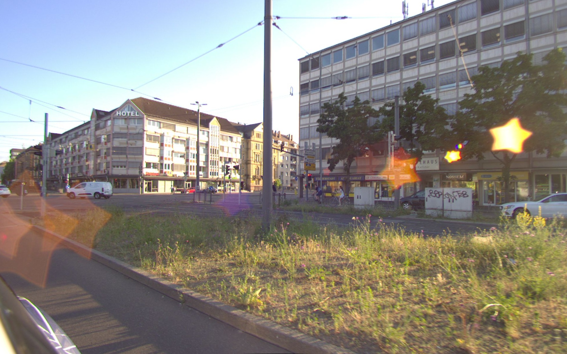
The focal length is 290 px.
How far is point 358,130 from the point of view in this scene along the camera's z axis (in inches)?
1136

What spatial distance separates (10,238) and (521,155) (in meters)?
33.2

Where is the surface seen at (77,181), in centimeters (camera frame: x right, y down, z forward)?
(-5245, 131, 7666)

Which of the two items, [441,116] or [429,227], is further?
[441,116]

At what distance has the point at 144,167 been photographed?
63558mm

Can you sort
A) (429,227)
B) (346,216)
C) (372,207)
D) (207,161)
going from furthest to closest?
(207,161) → (372,207) → (346,216) → (429,227)

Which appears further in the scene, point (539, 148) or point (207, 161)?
point (207, 161)

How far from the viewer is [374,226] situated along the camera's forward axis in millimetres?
10880

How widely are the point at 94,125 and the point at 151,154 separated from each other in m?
18.3

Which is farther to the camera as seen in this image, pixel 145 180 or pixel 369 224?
pixel 145 180

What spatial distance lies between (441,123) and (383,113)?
509 cm

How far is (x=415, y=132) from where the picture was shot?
26554mm

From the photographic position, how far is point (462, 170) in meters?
26.9

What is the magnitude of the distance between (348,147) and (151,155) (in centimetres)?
4854

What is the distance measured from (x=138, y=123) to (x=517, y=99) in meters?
67.1

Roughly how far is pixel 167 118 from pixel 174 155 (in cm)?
964

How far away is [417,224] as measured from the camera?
445 inches

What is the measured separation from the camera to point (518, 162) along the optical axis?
84.1 feet

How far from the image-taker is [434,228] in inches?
400

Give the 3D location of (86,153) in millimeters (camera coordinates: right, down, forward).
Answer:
(-48815, -5593, 74523)

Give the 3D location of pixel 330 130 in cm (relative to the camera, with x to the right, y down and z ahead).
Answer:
(505, -434, 2901)

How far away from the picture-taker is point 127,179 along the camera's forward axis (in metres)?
62.6

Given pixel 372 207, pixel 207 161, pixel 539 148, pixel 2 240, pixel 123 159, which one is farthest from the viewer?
pixel 207 161
